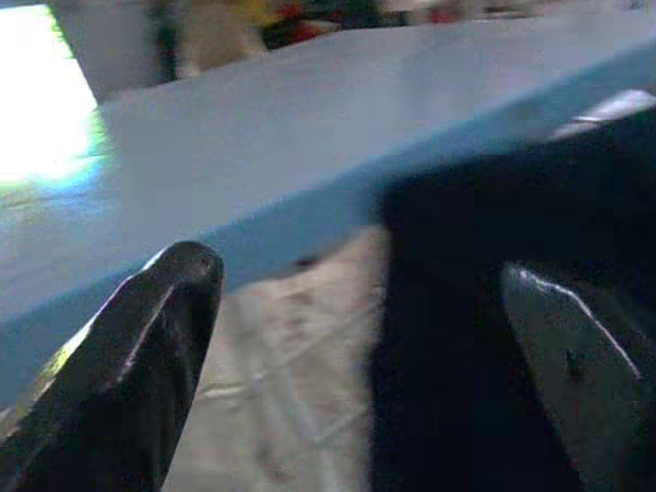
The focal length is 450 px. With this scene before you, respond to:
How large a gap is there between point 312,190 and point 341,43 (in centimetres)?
72.7

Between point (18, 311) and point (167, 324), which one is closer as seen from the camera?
point (167, 324)

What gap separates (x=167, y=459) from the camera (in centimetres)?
7.2

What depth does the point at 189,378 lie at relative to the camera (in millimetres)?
77

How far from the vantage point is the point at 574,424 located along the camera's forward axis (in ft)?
0.24

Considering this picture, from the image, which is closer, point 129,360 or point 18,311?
point 129,360

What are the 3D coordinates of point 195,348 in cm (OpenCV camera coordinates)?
(-2.4, 1.8, 8.0)

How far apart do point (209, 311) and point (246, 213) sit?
0.588 ft

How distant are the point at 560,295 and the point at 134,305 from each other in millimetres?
71

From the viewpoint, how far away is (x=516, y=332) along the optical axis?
0.315 feet

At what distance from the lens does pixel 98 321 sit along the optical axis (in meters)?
0.07

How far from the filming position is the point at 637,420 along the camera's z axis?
0.06 meters

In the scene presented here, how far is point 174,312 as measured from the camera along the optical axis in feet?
0.23

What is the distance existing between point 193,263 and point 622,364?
2.83 inches

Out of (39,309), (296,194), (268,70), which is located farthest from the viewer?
(268,70)

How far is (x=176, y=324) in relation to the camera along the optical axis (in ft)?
0.24

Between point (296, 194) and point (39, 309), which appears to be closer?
point (39, 309)

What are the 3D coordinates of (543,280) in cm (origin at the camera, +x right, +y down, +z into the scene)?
(4.1, 0.7, 8.5)

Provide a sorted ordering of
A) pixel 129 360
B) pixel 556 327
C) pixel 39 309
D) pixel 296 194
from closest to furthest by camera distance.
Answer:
1. pixel 129 360
2. pixel 556 327
3. pixel 39 309
4. pixel 296 194

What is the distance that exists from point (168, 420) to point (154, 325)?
0.02m

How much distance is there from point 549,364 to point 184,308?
6.7cm

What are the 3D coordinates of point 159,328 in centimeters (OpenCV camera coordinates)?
(-2.5, 1.2, 6.7)

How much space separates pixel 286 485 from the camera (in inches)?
35.97
